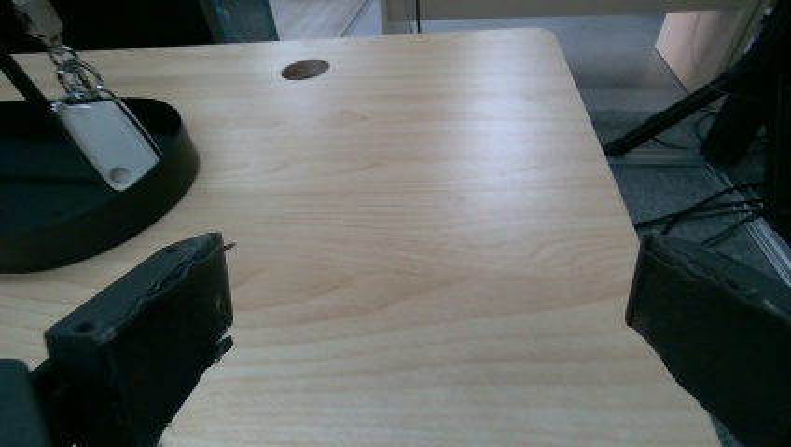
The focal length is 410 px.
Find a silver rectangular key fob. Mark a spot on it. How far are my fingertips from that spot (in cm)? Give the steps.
Where the fingertips would meet: pixel (426, 246), depth ≈ 11.2 cm
Silver rectangular key fob: pixel (116, 144), depth ≈ 26.1 cm
Forward = object depth - fingertip depth = 26.1 - 11.2 = 14.9 cm
Right of the fingertips ≈ -18.9 cm
Down from the fingertips ≈ -5.8 cm
Total distance = √(forward² + right² + down²) = √(14.9² + (-18.9)² + (-5.8)²) = 24.8 cm
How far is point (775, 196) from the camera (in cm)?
100.4
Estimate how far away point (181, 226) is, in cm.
25.1
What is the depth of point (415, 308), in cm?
19.3
